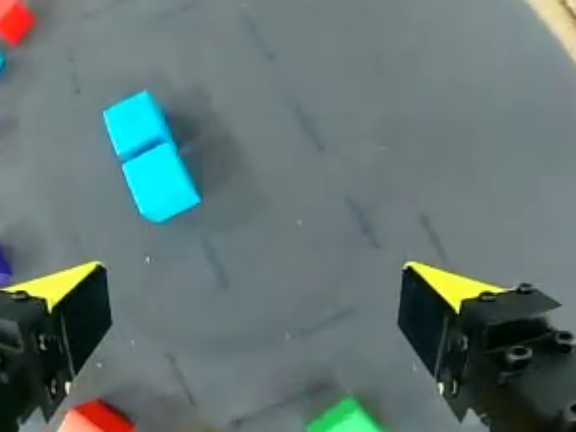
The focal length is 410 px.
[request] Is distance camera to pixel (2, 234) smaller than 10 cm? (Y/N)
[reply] N
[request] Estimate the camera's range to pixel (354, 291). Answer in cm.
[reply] 22.0 cm
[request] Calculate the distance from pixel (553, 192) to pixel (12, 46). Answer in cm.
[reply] 42.7 cm
